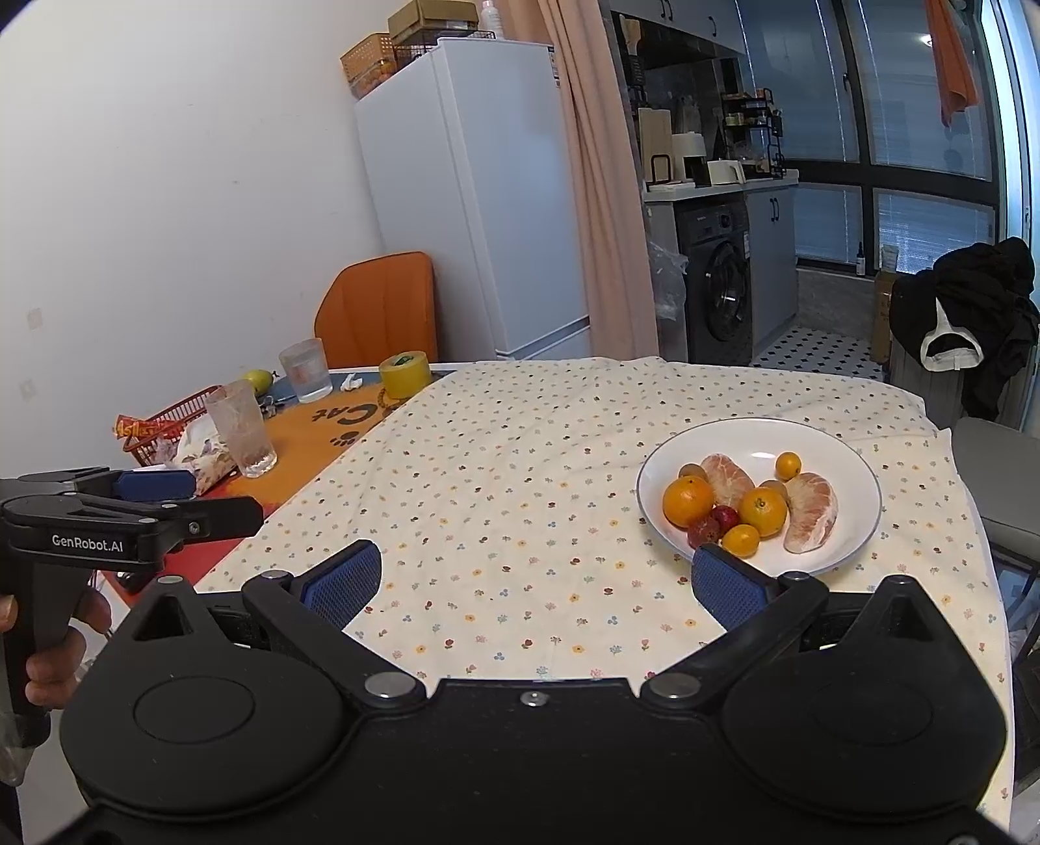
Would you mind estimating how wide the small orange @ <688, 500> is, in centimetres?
4.3
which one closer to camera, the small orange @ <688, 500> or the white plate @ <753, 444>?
small orange
